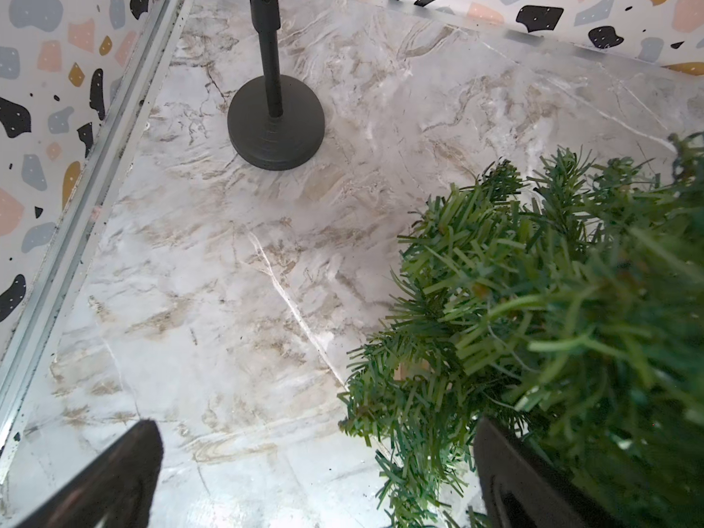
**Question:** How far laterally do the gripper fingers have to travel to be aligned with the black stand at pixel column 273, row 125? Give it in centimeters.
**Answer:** left by 5.1 centimeters

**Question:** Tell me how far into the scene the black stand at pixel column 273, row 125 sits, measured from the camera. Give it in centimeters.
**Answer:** approx. 36.6 centimeters

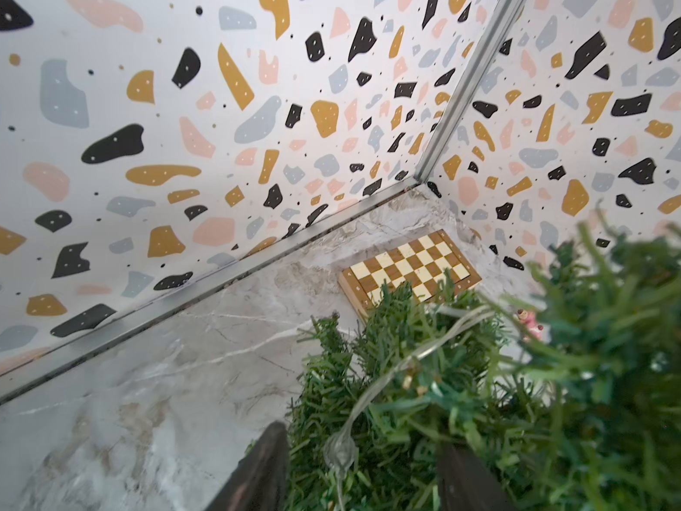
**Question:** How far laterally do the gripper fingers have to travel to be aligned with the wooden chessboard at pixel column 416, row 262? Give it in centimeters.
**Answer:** right by 9.3 centimeters

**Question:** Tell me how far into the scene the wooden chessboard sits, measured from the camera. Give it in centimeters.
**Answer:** approx. 51.2 centimeters

